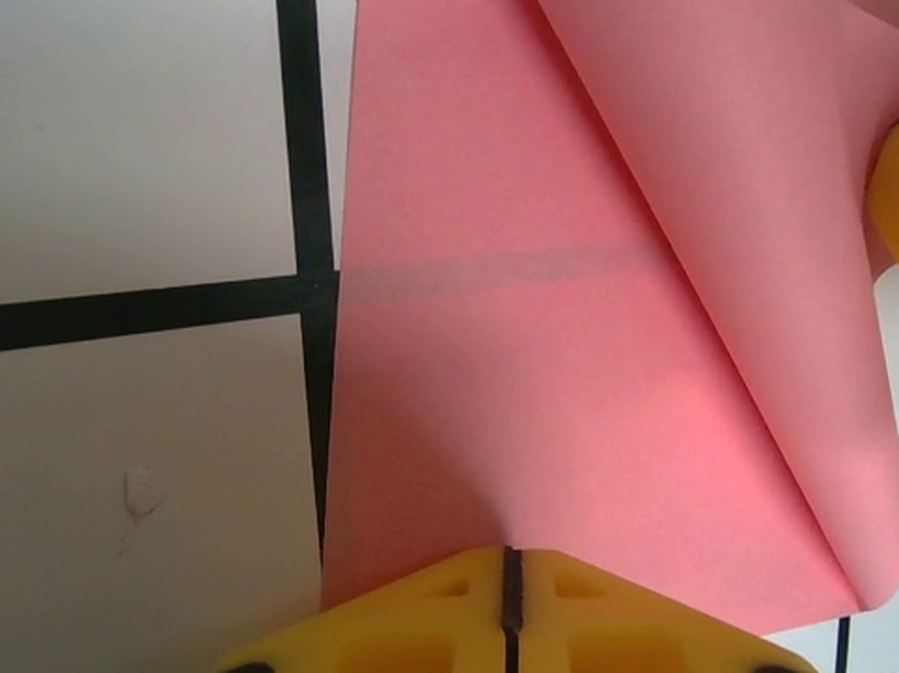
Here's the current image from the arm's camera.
Gripper aimed at the folded pink paper at column 525, row 330, within 4.3 cm? Return JSON.
Answer: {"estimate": true}
how far do the fingers have to go forward to get to the folded pink paper at column 525, row 330
(Unit: centimeters) No need to be exact. Return JSON.
Answer: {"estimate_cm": 1}
